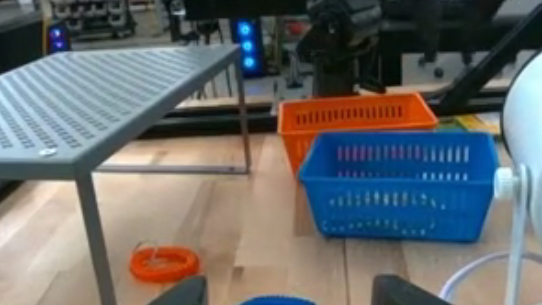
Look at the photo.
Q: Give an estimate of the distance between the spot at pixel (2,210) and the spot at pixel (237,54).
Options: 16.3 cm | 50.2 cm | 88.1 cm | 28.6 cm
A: 28.6 cm
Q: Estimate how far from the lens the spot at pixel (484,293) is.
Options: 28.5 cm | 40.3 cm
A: 40.3 cm
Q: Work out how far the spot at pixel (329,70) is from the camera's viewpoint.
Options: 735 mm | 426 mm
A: 735 mm
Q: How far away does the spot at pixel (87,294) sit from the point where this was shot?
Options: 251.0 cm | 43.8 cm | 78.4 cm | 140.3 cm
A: 43.8 cm
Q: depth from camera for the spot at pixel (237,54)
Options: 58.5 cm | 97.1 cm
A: 58.5 cm
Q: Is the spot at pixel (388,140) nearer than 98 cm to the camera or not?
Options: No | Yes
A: Yes
